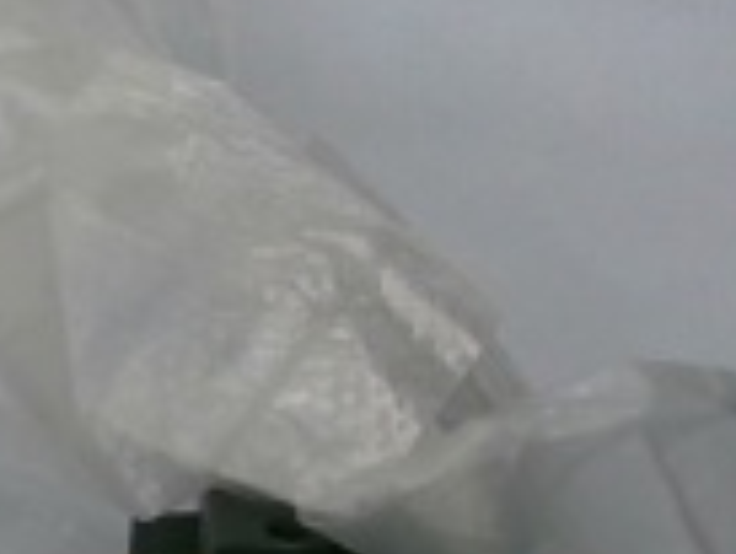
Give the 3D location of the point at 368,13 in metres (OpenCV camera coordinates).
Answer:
(-0.001, -0.033, 0.156)

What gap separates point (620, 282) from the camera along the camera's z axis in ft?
0.457

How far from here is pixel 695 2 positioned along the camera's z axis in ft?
0.507

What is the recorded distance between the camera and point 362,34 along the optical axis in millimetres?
154

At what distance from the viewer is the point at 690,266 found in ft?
0.459

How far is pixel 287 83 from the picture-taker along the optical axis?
152mm

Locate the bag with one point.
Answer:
(491, 465)

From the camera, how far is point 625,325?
0.449 ft

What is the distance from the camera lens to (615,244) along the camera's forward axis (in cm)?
14.1

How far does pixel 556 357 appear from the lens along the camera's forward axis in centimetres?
13.6
